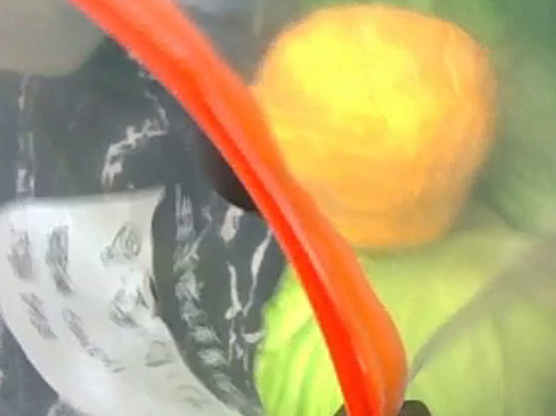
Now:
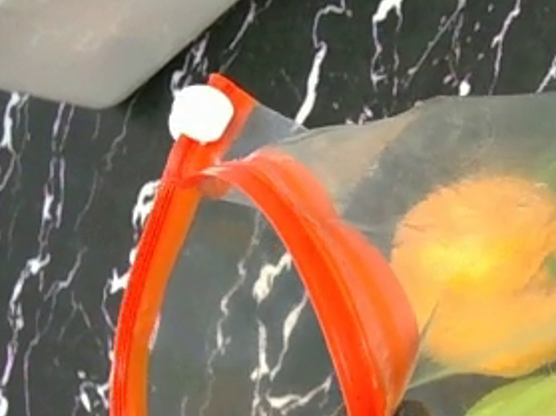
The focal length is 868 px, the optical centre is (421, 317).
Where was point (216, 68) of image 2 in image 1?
hidden
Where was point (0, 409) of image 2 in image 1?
out of view
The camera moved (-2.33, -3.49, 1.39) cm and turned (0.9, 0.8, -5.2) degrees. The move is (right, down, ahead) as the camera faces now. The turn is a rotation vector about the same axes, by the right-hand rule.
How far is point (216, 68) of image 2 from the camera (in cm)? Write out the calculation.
Match in image 1: hidden, so can't triangulate
Estimated depth ~ 49.2 cm
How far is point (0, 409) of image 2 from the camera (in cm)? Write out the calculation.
Match in image 1: out of view, so can't triangulate
Estimated depth ~ 57.0 cm
